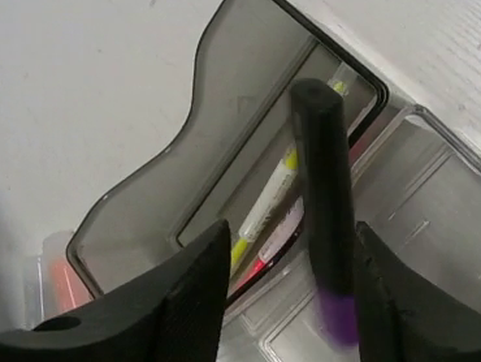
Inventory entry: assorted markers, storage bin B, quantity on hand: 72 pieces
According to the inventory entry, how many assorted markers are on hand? There are 72 pieces on hand.
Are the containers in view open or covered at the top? Open
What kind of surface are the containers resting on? A pale, whitish flat surface
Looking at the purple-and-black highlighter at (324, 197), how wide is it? About 0.017 m.
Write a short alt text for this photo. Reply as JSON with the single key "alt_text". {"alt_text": "A robot gripper holds a black and purple marker above open plastic containers, one with other markers inside."}
